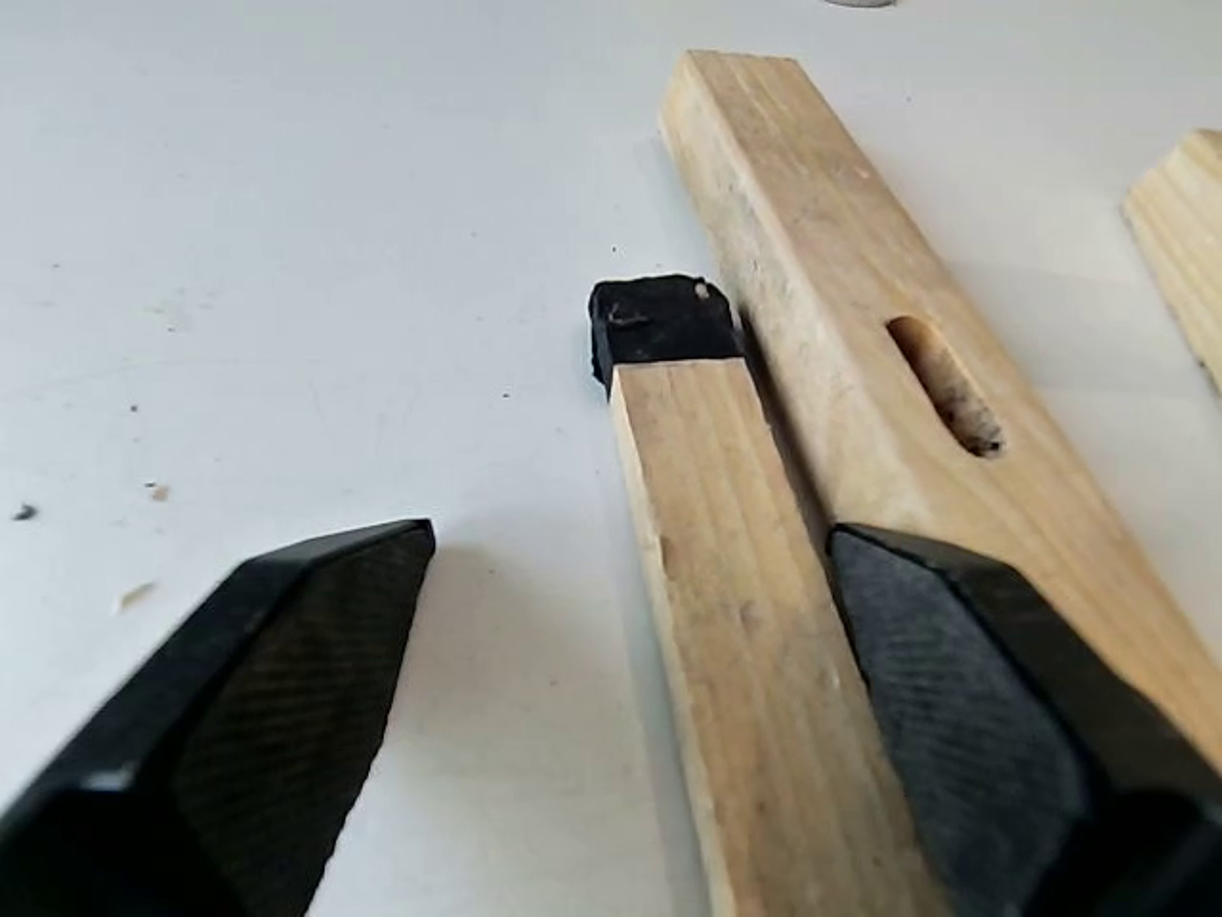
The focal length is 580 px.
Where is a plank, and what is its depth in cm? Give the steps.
Pixel: (863, 323)
Edges: (823, 501), (1015, 366)
Span in pixels = sqrt((1015 - 823)^2 + (501 - 366)^2) = 235 px
Real span ≈ 4.3 cm
Distance = focal length * real span / span in pixels = 580 * 4.3 / 235 = 10.6 cm
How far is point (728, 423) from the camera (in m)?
0.101
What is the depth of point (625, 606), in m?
0.103
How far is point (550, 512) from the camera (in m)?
0.109
